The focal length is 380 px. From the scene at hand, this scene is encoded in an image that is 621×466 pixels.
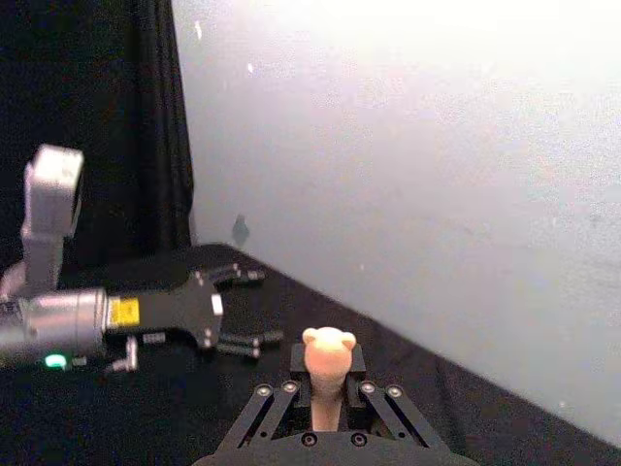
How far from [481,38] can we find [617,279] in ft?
0.897

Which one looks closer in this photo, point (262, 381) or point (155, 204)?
point (262, 381)

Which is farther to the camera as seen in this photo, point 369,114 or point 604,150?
point 369,114

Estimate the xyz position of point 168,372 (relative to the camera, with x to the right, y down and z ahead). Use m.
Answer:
(-0.168, 0.167, 0.455)

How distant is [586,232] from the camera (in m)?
0.366

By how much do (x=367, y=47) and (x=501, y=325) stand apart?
387mm

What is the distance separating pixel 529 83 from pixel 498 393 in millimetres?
338

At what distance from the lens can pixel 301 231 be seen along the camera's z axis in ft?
2.208

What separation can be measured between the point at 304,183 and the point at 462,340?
337 mm

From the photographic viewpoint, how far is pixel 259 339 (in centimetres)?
33.7

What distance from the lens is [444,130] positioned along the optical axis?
17.62 inches

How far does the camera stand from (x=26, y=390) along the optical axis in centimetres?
41.4

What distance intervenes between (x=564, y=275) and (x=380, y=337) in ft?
0.795

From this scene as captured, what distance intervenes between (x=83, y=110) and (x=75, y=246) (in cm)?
29.2

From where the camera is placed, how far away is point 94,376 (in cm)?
44.2

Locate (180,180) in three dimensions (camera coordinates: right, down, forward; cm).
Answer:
(-30.2, -12.6, 90.4)

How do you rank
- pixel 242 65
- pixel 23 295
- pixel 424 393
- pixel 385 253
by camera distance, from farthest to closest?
pixel 242 65, pixel 385 253, pixel 424 393, pixel 23 295

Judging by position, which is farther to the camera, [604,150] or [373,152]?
[373,152]

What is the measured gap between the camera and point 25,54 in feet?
2.347

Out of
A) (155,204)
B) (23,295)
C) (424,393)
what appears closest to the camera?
(23,295)

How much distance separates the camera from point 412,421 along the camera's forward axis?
118 millimetres

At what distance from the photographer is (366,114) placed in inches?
20.58

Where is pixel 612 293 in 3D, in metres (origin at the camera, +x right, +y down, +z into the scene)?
(0.290, 0.058, 0.360)
